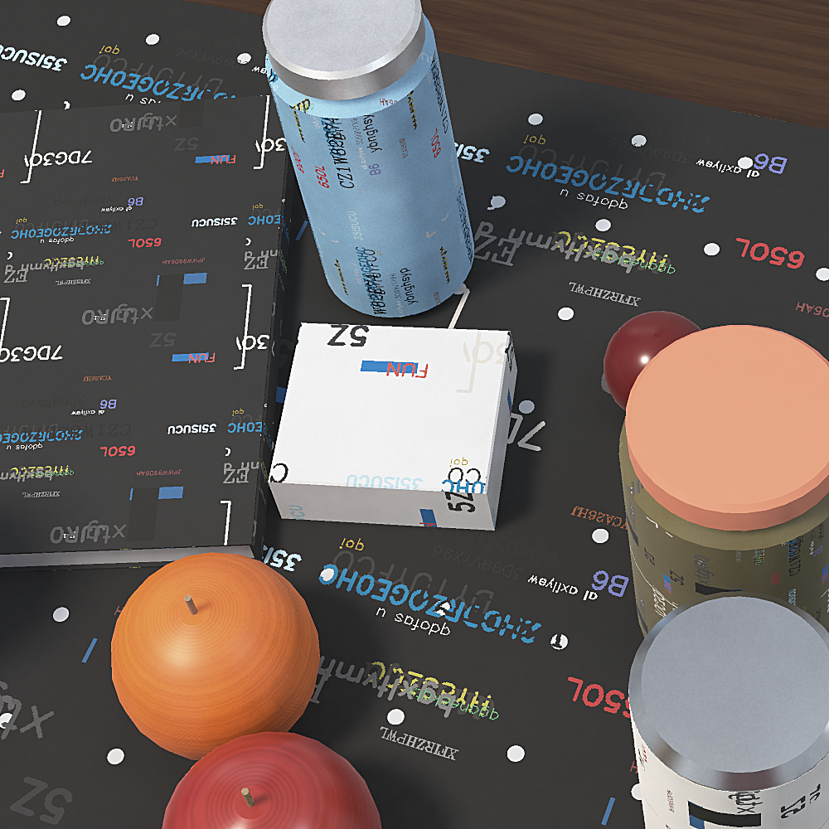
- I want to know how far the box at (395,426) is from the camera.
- around 32.4 inches
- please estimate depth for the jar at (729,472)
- around 26.5 inches
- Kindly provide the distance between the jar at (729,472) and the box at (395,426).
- around 7.3 inches
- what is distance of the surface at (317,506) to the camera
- around 32.7 inches
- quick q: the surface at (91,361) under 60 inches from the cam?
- yep
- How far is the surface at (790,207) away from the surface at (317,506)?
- around 9.2 inches
